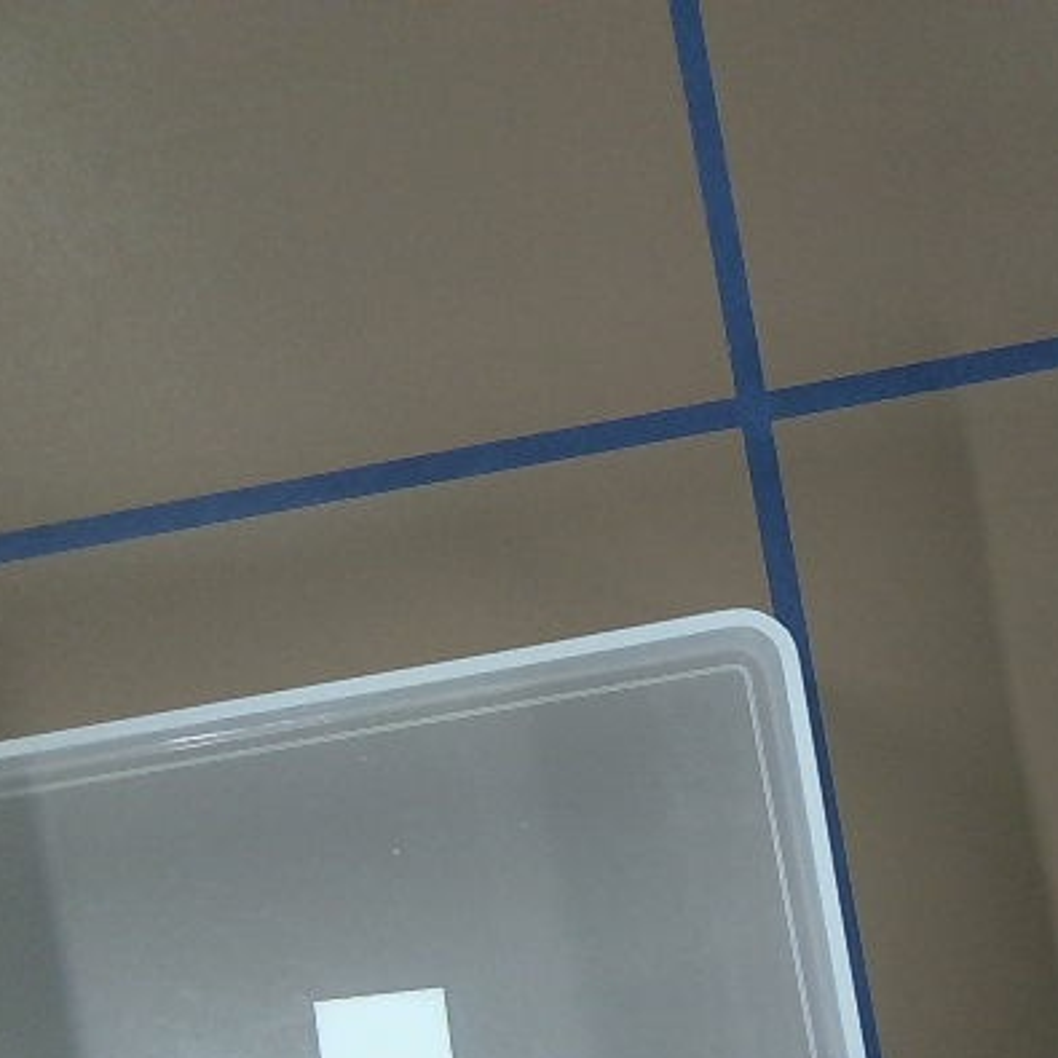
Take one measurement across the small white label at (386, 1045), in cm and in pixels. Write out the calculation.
True size ≈ 4.4 cm
Endpoints: (319, 1054), (447, 1038)
Apparent size = √((447 − 319)² + (1054 − 1038)²) = 129 px
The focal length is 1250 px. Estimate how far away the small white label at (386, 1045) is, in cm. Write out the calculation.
Distance = focal length × true size ÷ apparent size = 1250 × 4.4 ÷ 129 = 42.6 cm
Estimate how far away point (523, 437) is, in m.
0.421
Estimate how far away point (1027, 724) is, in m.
0.415
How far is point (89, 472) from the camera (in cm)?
43.0
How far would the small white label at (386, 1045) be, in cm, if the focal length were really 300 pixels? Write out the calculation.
Distance = focal length × true size ÷ apparent size = 300 × 4.4 ÷ 129 = 10.2 cm
